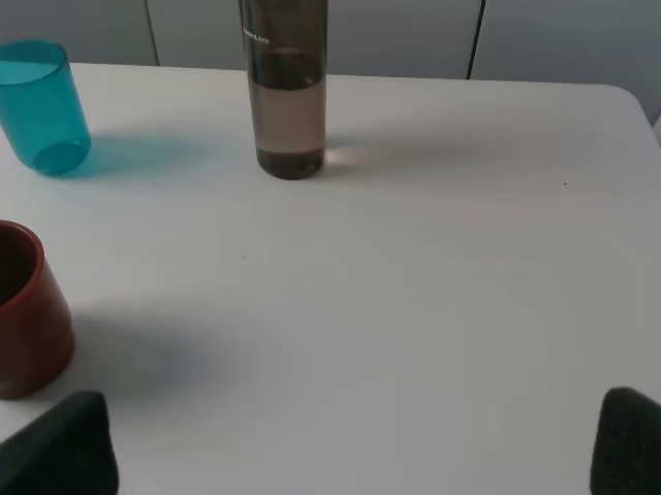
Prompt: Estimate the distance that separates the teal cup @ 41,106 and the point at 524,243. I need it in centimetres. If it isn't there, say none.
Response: roughly 39.2cm

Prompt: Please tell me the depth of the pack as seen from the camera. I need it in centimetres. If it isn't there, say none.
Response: none

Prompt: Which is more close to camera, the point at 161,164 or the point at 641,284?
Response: Pretty sure it's the point at 641,284.

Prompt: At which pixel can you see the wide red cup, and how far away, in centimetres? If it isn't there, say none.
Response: 26,310, 35.0cm

